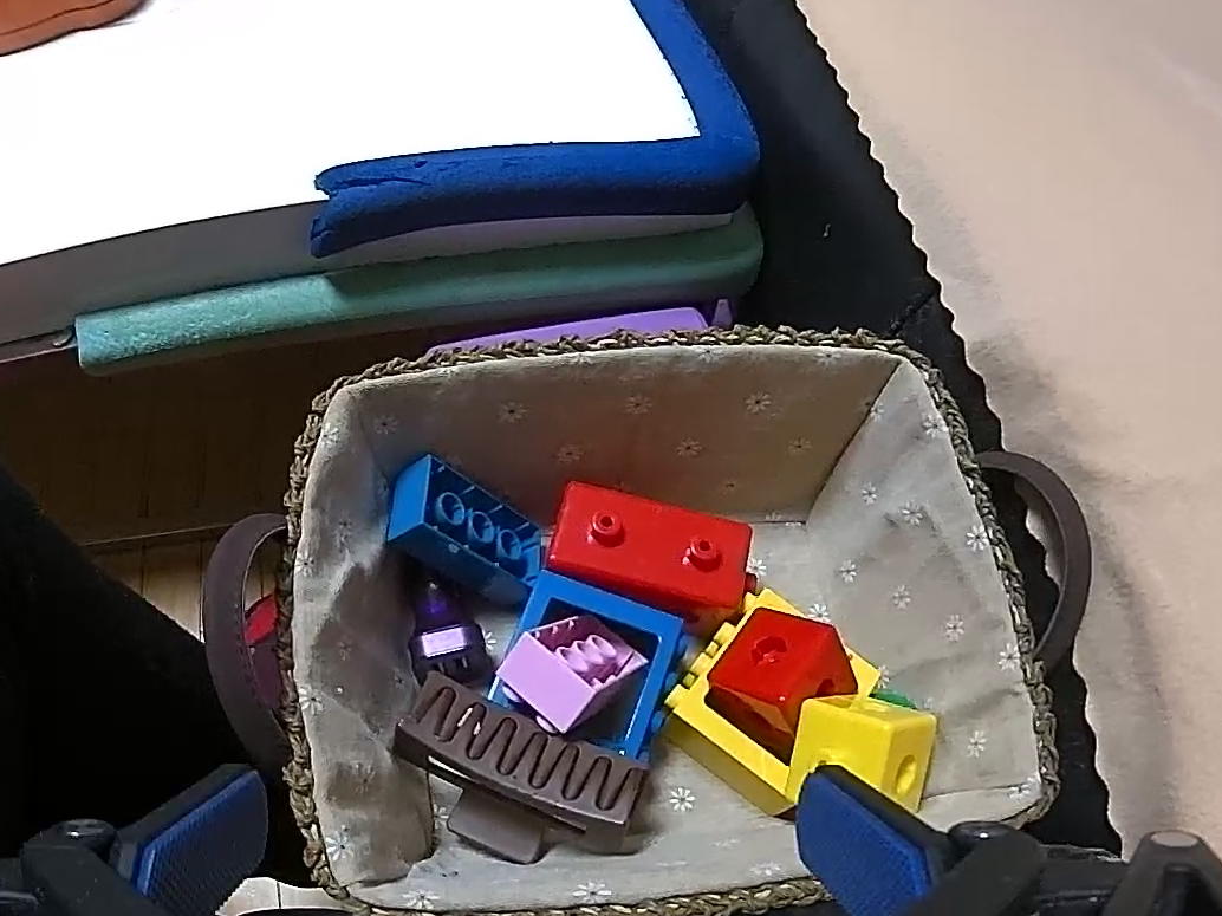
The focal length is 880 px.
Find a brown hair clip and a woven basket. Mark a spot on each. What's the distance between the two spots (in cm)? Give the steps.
Brown hair clip: at (522, 765), depth ≈ 27.3 cm
Woven basket: at (907, 355), depth ≈ 29.3 cm
Offset across the image ≈ 19.6 cm
Depth offset = 29.3 - 27.3 = 2.0 cm
Straight-line distance = sqrt(offset across the image^2 + depth offset^2) = sqrt(19.6^2 + 2.0^2) = 19.7 cm
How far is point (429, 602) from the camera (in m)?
0.320
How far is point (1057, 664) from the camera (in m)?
0.249
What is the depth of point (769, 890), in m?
0.220
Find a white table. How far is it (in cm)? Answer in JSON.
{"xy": [292, 73], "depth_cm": 40.9}
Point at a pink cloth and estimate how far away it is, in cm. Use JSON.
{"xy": [1178, 332], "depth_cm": 24.5}
